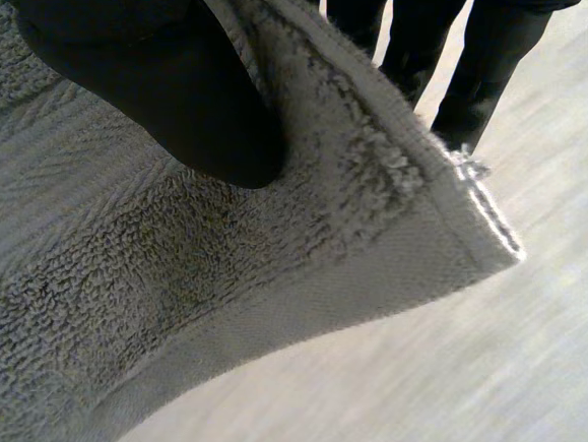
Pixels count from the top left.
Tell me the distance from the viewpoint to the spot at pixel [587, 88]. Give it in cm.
around 59.4 cm
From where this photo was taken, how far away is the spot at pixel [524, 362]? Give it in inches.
around 22.3 in
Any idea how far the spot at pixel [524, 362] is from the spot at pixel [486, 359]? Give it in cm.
around 5.9 cm
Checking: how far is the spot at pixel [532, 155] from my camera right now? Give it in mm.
around 578 mm
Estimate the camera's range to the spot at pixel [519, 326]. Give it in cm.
around 56.7 cm
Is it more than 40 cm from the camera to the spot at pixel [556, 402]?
yes
